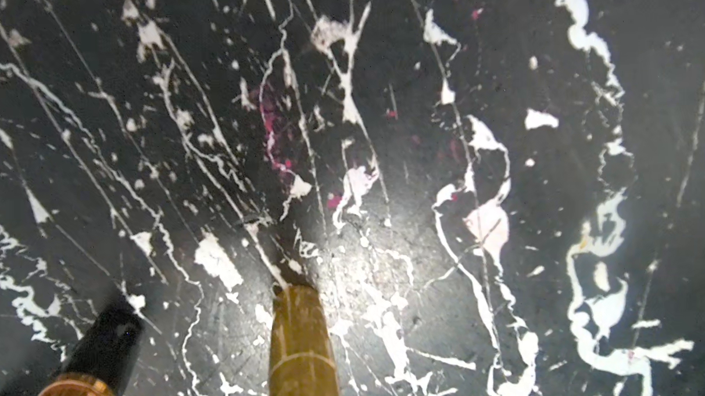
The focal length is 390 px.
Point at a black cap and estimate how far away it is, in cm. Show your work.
Pixel: (103, 357)
Edges: (95, 376), (131, 307)
Size in the image = √((131 − 95)² + (376 − 307)²) = 78 px
True size ≈ 2.5 cm
Depth = focal length × true size / size in the image = 390 × 2.5 / 78 = 12.5 cm
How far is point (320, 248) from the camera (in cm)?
13.0
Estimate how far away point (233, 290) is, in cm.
13.3
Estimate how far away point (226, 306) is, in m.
0.135
